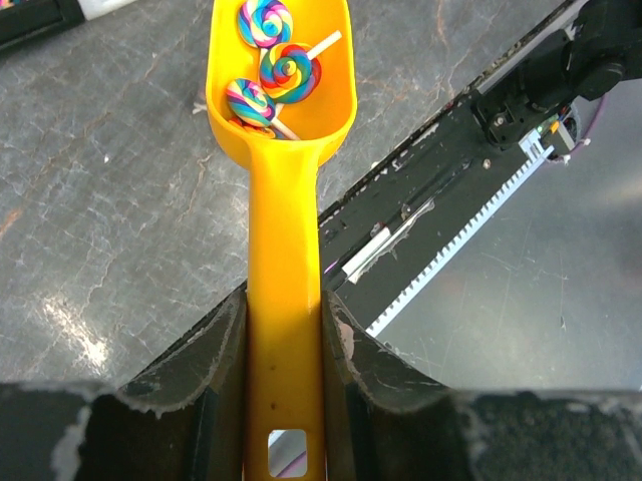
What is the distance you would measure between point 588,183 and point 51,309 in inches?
25.66

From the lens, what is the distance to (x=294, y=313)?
12.4 centimetres

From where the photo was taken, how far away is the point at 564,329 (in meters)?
0.57

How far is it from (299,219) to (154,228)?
27.4 centimetres

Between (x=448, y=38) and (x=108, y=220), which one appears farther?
(x=448, y=38)

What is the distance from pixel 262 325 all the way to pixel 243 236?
11.47 inches

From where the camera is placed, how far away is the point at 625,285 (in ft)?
2.05

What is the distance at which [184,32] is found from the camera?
39.4cm

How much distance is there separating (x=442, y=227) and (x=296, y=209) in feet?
1.27

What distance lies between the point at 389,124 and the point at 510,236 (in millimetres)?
206

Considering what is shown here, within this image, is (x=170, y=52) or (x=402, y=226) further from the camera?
(x=402, y=226)

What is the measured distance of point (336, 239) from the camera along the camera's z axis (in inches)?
17.58

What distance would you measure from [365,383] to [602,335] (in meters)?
0.65

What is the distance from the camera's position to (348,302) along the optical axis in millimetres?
444

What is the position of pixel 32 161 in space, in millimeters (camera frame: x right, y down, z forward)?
(-236, -65, 336)

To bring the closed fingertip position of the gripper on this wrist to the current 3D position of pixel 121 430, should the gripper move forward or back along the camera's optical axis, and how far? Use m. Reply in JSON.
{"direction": "back", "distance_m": 0.111}

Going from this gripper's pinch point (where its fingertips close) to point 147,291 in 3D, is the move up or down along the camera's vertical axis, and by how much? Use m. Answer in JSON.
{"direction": "down", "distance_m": 0.025}

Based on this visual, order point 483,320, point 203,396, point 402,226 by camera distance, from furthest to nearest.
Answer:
point 483,320 > point 402,226 > point 203,396

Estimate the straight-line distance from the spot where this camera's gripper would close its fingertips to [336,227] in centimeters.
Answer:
30.2

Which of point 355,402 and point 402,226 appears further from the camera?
point 402,226

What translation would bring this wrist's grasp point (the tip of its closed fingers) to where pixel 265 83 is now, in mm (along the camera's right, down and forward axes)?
(-12, -87, 37)

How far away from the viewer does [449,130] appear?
514 mm

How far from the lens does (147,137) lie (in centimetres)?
37.5

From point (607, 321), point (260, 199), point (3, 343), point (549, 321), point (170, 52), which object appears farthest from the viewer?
point (607, 321)

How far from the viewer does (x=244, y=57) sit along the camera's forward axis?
188 millimetres

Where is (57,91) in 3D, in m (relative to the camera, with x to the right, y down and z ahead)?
(-0.221, -0.125, 0.347)

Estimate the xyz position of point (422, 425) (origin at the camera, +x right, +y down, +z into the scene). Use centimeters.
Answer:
(1.0, 1.8, 4.2)
